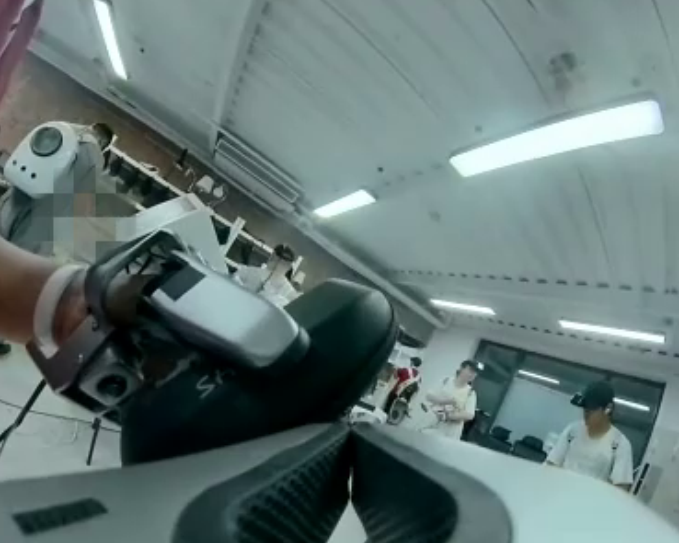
<question>How far away does the case at (311,354) sit from the point where this was shot?
(A) 0.7 feet (B) 0.1 feet (C) 0.3 feet (D) 0.2 feet</question>
<answer>C</answer>
<question>What's the depth to the point at (402,54)?
(A) 7.3 feet (B) 4.9 feet (C) 3.3 feet</question>
<answer>B</answer>
<question>Which is further off, the point at (293,133) or the point at (431,343)?
(A) the point at (431,343) (B) the point at (293,133)</question>
<answer>A</answer>
<question>Looking at this photo, is the point at (354,251) farther from the camera than the point at (459,231)?
(A) Yes (B) No</question>
<answer>A</answer>
<question>Can you measure the point at (580,297) to the case at (311,354)?
(A) 4.7 feet (B) 11.5 feet (C) 7.4 feet</question>
<answer>B</answer>
<question>Based on this photo, what's the distance between the point at (402,54) and the point at (459,231)?
(A) 3.3 feet (B) 6.5 feet</question>
<answer>B</answer>
<question>the point at (580,297) further than 4.5 feet from cam
(A) No (B) Yes</question>
<answer>B</answer>
